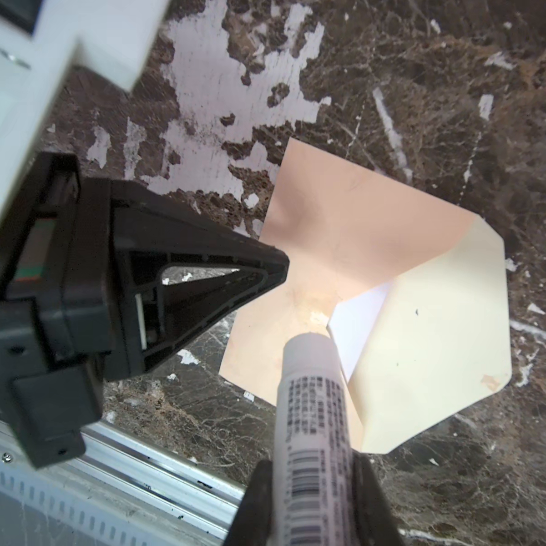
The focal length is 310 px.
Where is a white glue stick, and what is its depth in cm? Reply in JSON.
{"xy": [312, 492], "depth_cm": 7.7}
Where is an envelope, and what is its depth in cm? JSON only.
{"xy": [391, 255], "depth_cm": 18.4}
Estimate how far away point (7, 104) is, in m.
0.075
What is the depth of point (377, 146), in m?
0.173
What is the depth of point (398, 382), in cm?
20.6
